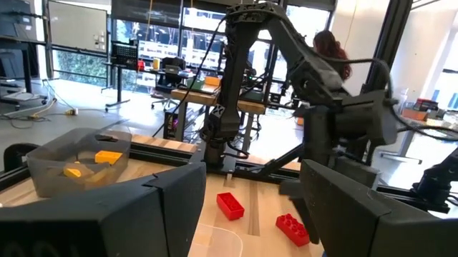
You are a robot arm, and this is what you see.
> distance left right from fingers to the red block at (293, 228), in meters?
0.105 meters right, approximately.
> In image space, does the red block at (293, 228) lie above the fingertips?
No.
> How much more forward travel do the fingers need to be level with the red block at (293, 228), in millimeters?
246 millimeters from the fingertips.
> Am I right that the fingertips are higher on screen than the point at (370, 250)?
Yes.
